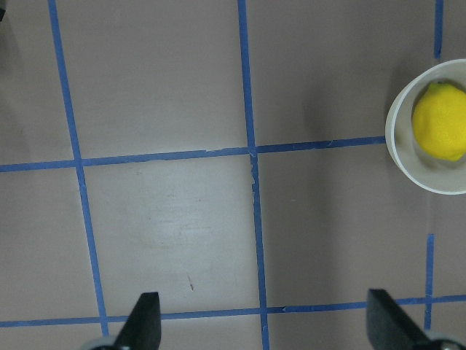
- lateral offset of the bowl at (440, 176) from the gripper fingers, in inches? Return JSON. Positive means right.
- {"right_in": 9.7}
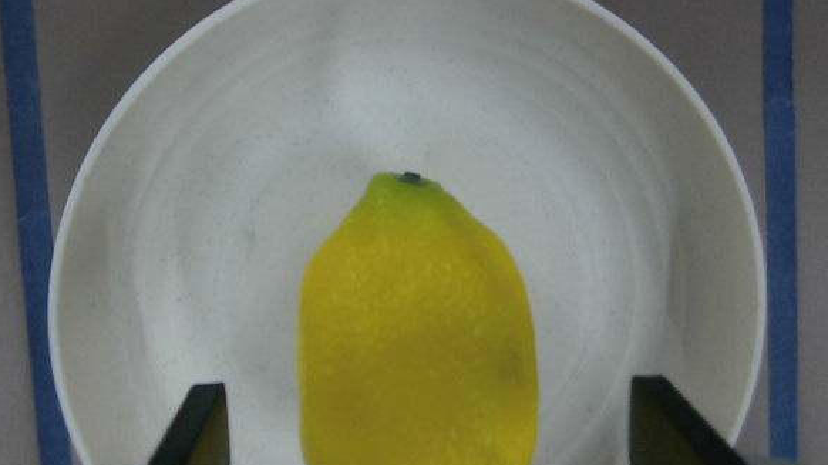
- lateral offset of the bowl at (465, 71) from the gripper fingers, in inches? Return JSON. Use signs: + is right.
- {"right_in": 0.6}
